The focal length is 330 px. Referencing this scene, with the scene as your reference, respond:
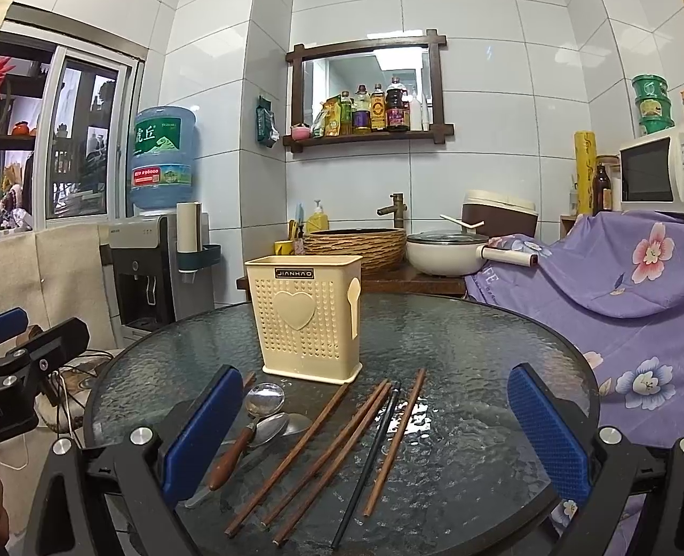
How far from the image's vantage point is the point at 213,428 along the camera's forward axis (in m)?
0.09

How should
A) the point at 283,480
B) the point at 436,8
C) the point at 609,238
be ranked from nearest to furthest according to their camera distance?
1. the point at 283,480
2. the point at 609,238
3. the point at 436,8

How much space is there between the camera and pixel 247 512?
0.20 metres

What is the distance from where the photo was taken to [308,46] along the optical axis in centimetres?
137.4

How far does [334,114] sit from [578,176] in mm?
1088

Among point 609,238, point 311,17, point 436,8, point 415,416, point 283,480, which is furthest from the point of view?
point 311,17

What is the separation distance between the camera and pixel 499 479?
8.31 inches

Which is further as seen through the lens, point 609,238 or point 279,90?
point 279,90

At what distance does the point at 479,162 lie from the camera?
1284 mm

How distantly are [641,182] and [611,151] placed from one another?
37.5 centimetres

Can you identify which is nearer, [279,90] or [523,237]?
[523,237]

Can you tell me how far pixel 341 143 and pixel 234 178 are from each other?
54.2 cm

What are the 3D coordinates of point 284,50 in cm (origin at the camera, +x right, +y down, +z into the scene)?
(-32.0, -114.2, 136.2)

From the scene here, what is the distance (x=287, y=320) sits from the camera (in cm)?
41.2

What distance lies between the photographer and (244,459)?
264 millimetres

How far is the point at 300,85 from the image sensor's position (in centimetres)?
140.6

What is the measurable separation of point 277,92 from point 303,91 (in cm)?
14.0

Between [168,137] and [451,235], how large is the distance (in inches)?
42.19

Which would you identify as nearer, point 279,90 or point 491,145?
point 491,145

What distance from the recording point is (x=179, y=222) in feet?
3.32

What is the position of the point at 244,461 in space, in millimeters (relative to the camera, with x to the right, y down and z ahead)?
(-93, 169, 260)

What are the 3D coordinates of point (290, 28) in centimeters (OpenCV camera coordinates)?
(-31.2, -132.4, 137.2)

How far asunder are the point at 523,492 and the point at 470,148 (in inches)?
54.55
